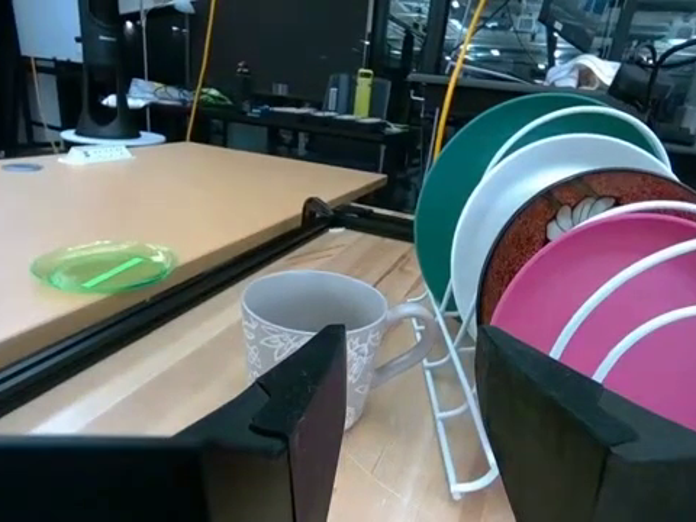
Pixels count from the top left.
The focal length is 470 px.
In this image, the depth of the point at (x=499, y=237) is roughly 37.5 cm.
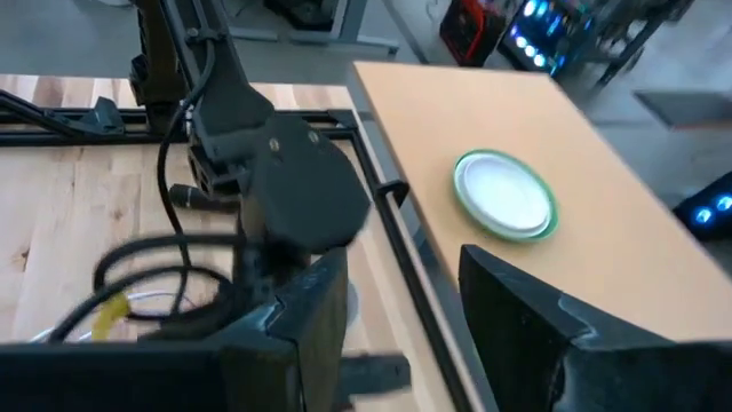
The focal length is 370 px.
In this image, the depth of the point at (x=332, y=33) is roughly 265.5 cm.
